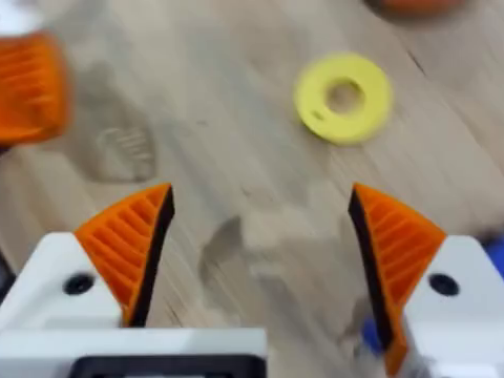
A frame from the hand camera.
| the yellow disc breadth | 9.0 centimeters |
